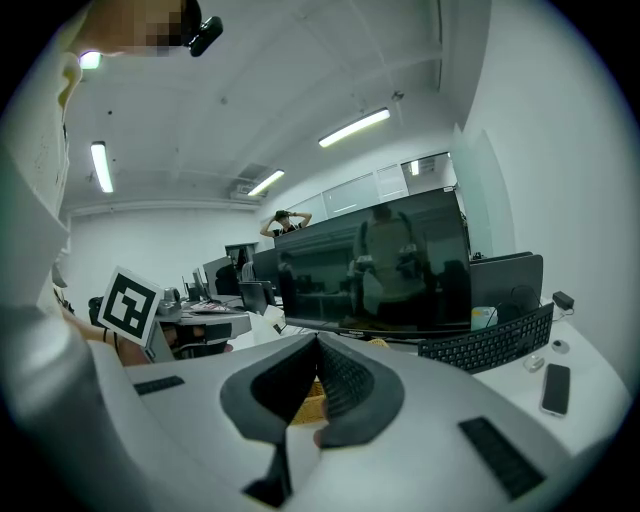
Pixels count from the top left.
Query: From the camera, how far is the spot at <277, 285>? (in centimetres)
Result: roughly 116 centimetres
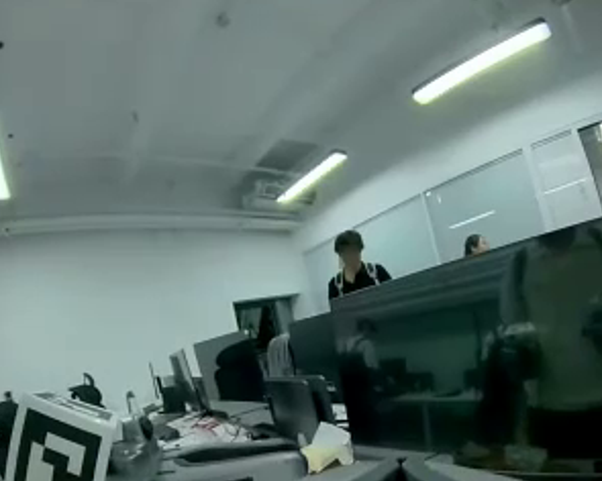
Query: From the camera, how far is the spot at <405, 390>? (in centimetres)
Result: roughly 48 centimetres
